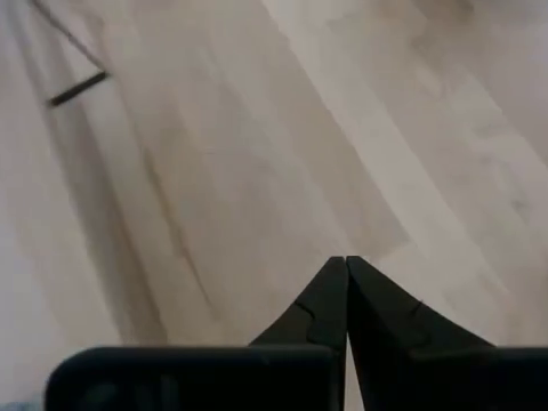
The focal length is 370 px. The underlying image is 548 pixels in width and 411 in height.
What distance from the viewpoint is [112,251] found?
1.258 feet

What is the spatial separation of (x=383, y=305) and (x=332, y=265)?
2.6 cm

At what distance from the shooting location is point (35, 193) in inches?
9.52

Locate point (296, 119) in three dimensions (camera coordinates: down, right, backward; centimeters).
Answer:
(-8.9, 2.4, -37.9)

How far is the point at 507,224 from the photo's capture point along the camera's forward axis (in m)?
0.306

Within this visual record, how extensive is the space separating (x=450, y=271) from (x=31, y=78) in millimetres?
354

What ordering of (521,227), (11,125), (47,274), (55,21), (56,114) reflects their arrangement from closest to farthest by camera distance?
(47,274) < (11,125) < (521,227) < (56,114) < (55,21)

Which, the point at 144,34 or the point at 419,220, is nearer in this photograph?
the point at 419,220

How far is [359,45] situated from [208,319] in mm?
318

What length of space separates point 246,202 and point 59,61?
1.024 feet

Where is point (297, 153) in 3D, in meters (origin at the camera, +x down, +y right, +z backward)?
(-0.052, 0.024, -0.368)

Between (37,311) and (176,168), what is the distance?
0.206 metres

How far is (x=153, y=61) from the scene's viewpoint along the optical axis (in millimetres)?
442

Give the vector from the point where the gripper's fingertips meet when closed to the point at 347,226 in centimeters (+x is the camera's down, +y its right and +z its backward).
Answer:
(0.1, 4.8, -22.9)

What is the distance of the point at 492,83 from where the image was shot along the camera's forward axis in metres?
0.343

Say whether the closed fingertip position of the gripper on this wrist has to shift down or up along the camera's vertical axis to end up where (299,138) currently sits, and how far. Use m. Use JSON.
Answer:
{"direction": "up", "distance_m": 0.086}

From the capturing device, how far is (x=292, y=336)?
0.060 meters

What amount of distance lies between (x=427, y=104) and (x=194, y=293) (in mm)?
291

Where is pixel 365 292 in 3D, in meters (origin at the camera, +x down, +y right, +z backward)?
(0.019, 0.020, -0.077)

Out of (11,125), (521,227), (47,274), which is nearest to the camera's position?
(47,274)

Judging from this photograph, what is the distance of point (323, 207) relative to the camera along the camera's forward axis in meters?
0.347

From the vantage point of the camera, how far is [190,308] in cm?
34.8

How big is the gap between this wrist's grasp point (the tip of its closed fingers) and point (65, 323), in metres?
0.173

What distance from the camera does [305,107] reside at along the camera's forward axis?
14.99 inches

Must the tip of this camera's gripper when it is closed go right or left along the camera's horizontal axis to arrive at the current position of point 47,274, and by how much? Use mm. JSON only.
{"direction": "left", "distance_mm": 149}

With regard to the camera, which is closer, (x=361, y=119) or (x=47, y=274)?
(x=47, y=274)
